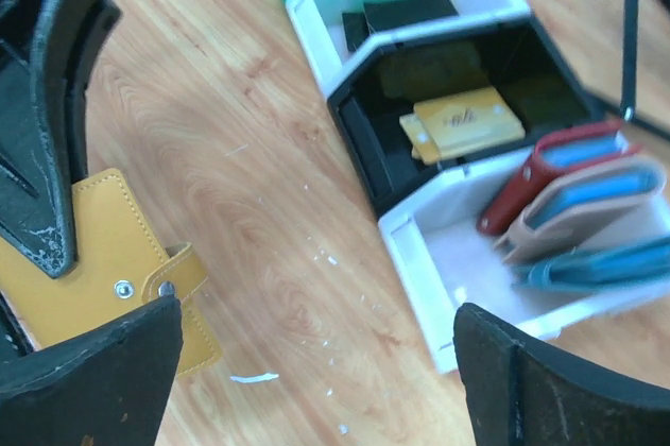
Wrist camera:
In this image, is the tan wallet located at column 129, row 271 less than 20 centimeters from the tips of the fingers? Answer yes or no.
Yes
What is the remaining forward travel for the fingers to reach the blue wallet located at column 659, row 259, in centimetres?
8.8 centimeters
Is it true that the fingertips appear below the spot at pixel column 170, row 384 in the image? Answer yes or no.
No
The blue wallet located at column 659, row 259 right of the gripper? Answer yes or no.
Yes
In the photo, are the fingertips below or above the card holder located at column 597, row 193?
Below
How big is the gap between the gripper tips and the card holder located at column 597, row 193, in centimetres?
22.2 centimeters
